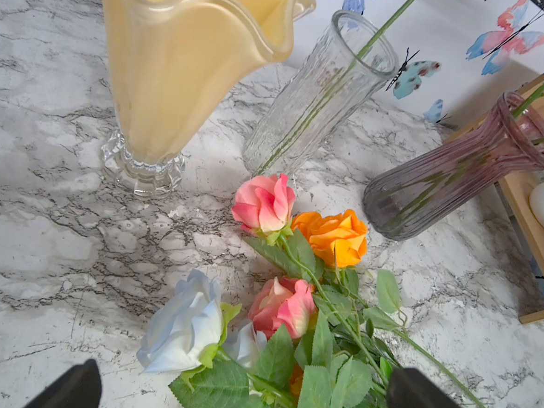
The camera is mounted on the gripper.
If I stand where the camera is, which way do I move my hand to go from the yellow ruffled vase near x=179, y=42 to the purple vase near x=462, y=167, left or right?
Right
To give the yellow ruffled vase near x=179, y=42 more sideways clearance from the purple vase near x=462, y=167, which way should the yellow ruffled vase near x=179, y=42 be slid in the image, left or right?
Left
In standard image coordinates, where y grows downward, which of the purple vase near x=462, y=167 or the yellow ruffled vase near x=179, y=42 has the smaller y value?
The yellow ruffled vase
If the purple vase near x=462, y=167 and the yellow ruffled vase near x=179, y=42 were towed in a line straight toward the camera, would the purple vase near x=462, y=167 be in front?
No
